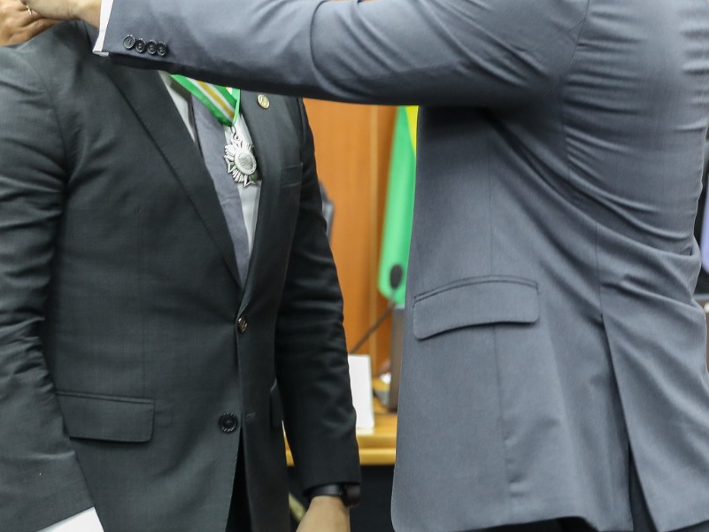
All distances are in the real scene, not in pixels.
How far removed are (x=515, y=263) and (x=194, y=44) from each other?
40 centimetres

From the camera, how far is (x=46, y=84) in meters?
1.37

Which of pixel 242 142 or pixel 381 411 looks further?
pixel 381 411

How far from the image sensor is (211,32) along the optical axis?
1326 millimetres

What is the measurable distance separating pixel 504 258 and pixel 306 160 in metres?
0.39

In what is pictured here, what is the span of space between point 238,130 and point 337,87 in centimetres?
23

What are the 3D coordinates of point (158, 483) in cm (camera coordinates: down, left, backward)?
(23, 21, -142)

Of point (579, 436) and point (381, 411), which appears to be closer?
point (579, 436)

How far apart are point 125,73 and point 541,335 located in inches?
20.9

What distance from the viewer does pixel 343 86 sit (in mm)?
1340

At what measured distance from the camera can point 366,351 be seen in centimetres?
557

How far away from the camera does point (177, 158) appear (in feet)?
4.63

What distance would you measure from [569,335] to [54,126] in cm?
58

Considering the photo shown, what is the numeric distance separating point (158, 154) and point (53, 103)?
12 centimetres

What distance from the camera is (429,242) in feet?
4.70

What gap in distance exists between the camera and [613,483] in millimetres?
1412

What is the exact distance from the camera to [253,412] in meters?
1.50

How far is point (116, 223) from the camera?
139 centimetres

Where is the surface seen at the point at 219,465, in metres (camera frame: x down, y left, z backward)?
(0.22, 0.15, -1.46)

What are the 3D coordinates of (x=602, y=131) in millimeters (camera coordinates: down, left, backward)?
(-142, -260, -1392)
